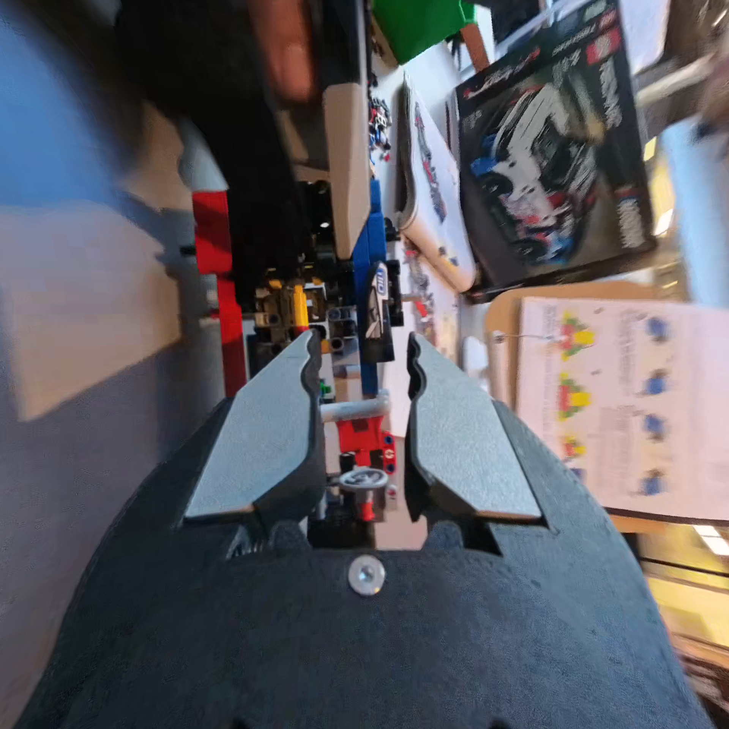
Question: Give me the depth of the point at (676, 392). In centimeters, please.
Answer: 41.5

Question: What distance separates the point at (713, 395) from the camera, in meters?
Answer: 0.415

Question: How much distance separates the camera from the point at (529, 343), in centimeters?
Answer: 43.8

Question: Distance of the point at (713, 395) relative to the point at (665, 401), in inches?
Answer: 2.7

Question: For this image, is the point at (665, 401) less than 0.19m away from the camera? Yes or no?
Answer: no

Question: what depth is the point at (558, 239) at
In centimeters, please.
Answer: 48.2

